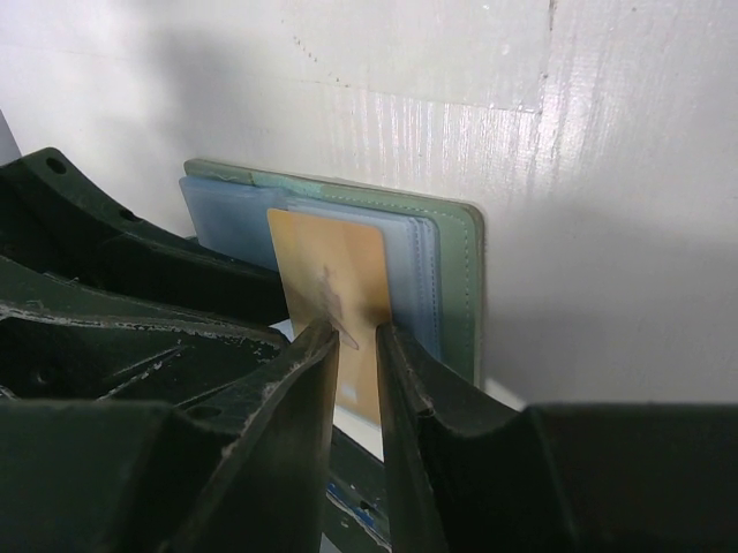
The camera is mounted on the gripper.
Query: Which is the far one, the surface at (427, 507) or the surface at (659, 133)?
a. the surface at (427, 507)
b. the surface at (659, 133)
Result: b.
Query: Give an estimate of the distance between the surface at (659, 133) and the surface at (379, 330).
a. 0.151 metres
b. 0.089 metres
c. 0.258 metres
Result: b.
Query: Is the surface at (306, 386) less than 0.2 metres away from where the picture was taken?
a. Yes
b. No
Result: a.
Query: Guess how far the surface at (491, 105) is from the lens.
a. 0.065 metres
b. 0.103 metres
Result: b.
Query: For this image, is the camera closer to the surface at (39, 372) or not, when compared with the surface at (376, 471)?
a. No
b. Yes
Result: b.
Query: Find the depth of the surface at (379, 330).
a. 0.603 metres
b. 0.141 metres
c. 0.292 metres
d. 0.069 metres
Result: b.
